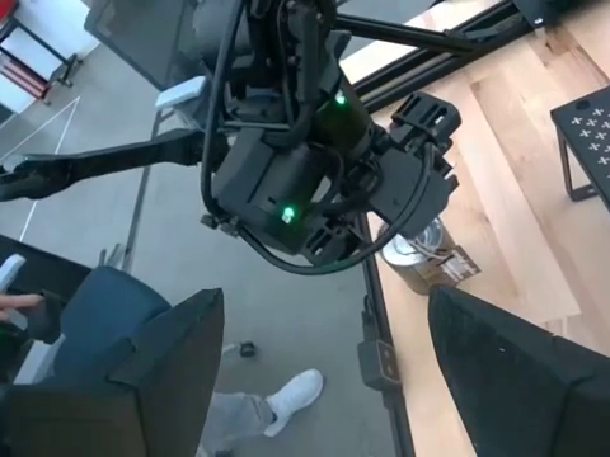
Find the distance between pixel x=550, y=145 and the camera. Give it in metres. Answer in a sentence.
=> It's roughly 0.51 metres from the lens.
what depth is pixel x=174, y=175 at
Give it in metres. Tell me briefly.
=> Somewhere near 2.64 metres.
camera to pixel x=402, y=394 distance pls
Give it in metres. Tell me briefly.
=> 0.46 metres.
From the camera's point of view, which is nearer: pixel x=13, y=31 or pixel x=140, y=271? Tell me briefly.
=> Pixel x=140, y=271, it seems.
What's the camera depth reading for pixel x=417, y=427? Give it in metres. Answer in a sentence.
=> It's roughly 0.44 metres from the lens.
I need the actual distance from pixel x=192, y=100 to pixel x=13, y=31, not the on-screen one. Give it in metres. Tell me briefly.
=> About 4.44 metres, straight-line.
